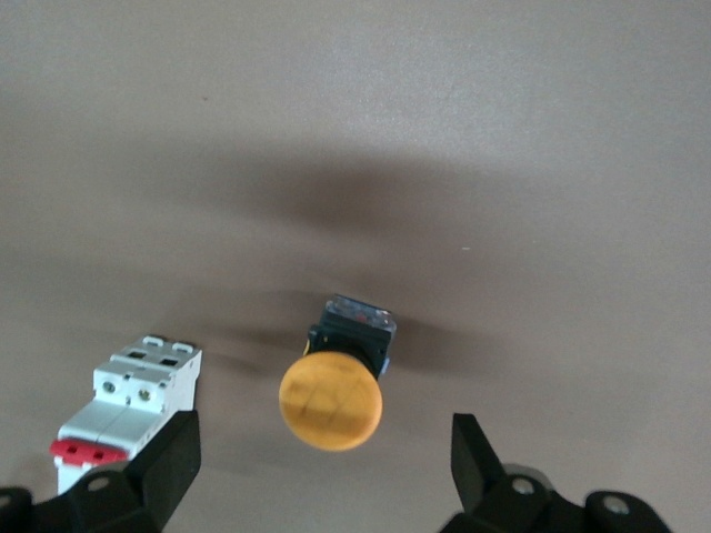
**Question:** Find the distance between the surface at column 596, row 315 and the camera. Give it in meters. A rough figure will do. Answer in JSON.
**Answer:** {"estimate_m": 0.22}

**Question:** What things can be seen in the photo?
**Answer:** A push button with a round yellow cap, a white circuit breaker with a red part, and two black gripper fingers.

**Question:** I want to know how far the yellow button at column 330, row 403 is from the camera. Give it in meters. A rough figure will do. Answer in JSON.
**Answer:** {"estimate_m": 0.15}

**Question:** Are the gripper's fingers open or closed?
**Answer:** Open, spread apart

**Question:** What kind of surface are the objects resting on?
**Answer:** A plain, smooth greyish surface

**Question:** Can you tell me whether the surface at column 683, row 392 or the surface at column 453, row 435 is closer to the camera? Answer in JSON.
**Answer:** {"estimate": "surface at column 453, row 435"}

